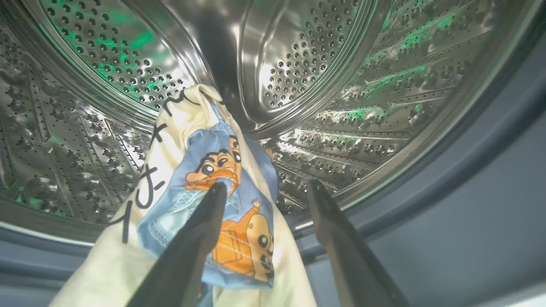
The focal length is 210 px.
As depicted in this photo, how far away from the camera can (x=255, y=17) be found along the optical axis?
0.26 metres

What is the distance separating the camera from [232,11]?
0.808 ft

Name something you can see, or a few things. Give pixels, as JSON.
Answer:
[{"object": "clothes", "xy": [225, 170]}, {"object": "washing machine", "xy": [341, 64]}]
